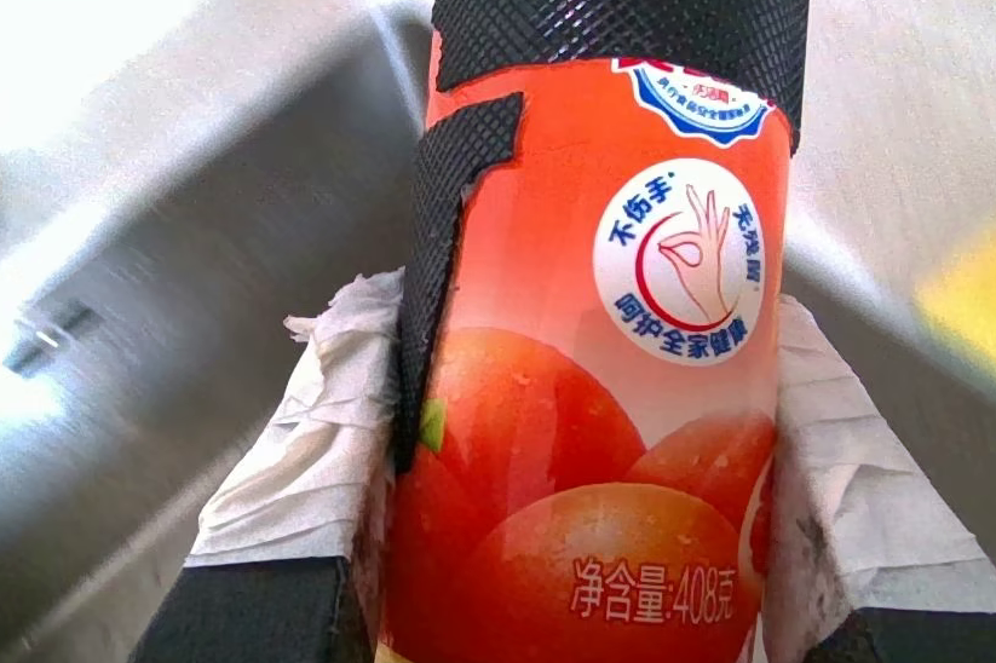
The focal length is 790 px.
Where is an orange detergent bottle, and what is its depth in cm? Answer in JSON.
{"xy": [575, 568], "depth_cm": 9.1}
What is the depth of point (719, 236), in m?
0.094
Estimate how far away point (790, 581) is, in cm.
9.4
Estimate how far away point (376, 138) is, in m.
0.444
